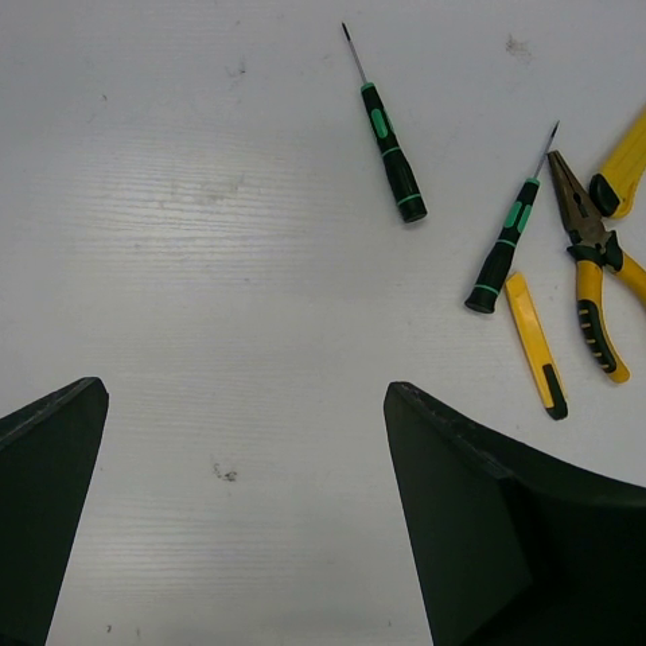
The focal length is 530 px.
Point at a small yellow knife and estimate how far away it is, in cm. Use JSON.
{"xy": [539, 347], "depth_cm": 34.7}
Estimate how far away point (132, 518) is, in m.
0.340
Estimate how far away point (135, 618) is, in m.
0.337
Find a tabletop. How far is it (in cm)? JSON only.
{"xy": [109, 202], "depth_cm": 34.9}
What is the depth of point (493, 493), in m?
0.082
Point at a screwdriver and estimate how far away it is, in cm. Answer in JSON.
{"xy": [393, 147], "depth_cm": 34.6}
